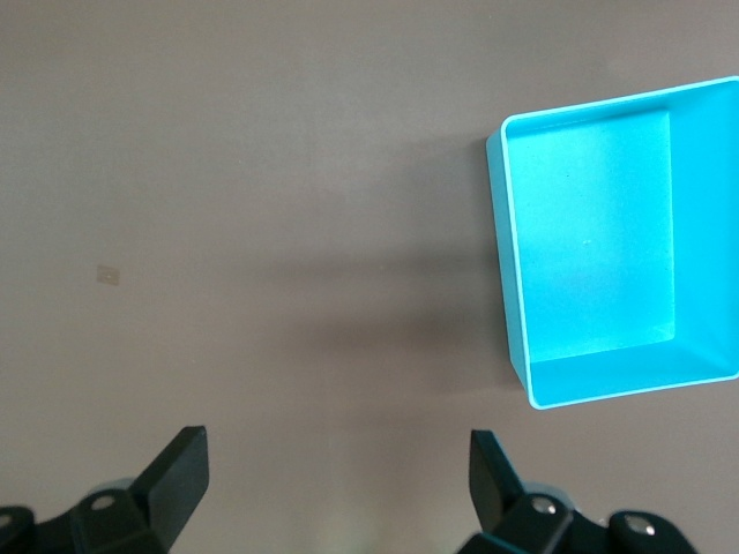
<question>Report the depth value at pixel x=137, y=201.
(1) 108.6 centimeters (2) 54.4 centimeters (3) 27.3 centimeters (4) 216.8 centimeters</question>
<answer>2</answer>
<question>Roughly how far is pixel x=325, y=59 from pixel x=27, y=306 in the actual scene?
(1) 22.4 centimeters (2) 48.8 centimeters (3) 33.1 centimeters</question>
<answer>2</answer>
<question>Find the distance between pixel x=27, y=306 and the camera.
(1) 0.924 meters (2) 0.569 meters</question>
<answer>2</answer>
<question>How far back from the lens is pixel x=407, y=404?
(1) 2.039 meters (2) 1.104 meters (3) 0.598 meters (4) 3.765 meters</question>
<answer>3</answer>
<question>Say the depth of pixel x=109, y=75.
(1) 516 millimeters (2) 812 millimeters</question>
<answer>1</answer>
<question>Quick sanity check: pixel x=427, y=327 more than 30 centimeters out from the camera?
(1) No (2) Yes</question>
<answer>2</answer>
